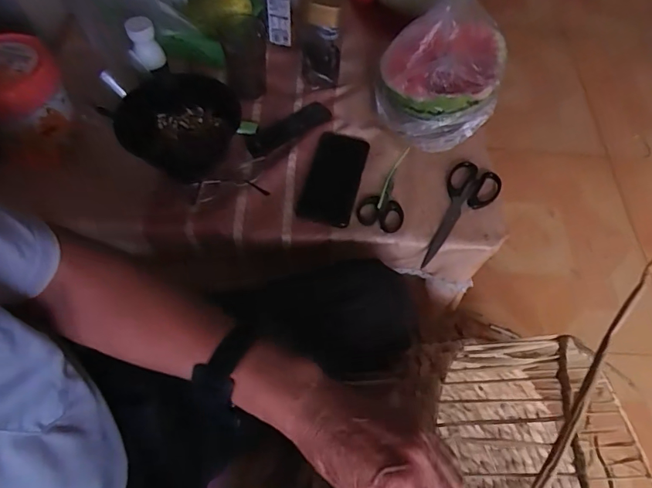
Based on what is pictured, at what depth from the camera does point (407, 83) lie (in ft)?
2.04

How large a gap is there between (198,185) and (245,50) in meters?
0.23

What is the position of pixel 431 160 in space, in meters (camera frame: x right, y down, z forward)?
(0.162, -0.129, 0.687)

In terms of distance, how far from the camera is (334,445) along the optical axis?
0.34 metres

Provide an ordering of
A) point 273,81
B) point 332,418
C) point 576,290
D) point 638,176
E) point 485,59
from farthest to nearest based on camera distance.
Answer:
1. point 638,176
2. point 576,290
3. point 273,81
4. point 485,59
5. point 332,418

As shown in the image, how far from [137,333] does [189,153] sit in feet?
1.17

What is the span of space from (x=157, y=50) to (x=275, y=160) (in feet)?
0.84

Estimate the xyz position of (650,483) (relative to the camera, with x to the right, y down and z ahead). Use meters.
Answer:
(0.466, 0.345, 0.643)

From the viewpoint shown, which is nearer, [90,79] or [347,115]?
[90,79]

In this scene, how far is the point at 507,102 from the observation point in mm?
1281

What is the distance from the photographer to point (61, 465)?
1.056 ft

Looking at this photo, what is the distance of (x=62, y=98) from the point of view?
0.62m

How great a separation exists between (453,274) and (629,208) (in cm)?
84.4

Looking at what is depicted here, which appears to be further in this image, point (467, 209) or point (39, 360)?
point (467, 209)

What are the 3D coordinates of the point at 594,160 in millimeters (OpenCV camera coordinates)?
(769, -240, 1283)

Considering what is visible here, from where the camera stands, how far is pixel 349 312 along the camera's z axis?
1.759 ft

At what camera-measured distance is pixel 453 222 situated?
0.63m

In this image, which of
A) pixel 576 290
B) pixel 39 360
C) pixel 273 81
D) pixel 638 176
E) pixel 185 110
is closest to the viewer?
pixel 39 360

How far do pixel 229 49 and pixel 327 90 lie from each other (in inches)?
6.74

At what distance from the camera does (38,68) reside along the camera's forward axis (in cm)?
58.4

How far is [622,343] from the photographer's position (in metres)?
1.00

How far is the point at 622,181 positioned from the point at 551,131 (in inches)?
9.29

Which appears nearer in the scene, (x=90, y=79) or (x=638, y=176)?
(x=90, y=79)
